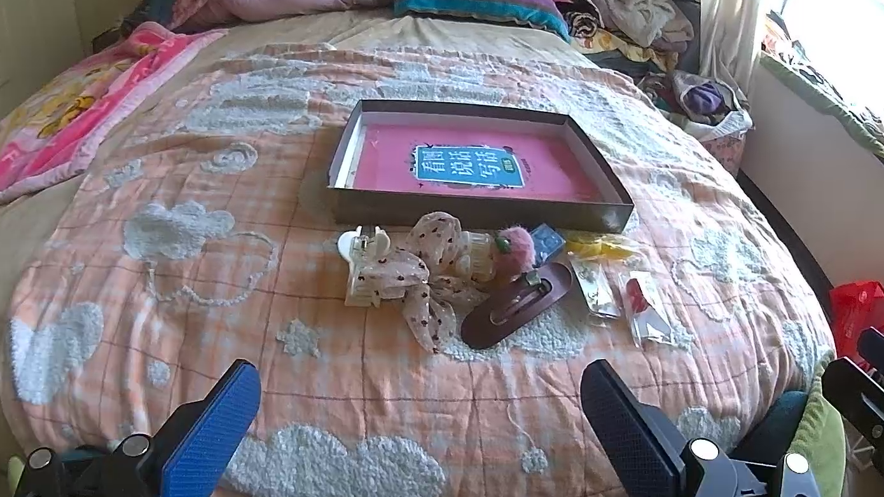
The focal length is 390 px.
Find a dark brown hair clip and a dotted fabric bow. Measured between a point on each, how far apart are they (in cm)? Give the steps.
Dark brown hair clip: pixel (514, 305), depth ~ 29.6 cm
Dotted fabric bow: pixel (428, 276), depth ~ 28.9 cm
Offset across the image ~ 7.1 cm
Depth offset = 29.6 - 28.9 = 0.7 cm
Distance = sqrt(offset across the image**2 + depth offset**2) = sqrt(7.1**2 + 0.7**2) = 7.1 cm
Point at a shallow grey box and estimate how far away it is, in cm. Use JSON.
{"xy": [485, 219], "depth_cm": 36.1}
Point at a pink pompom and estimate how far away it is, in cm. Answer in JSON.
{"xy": [517, 245], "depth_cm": 29.9}
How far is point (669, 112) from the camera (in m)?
1.309
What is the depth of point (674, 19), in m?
1.340
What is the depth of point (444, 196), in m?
0.341
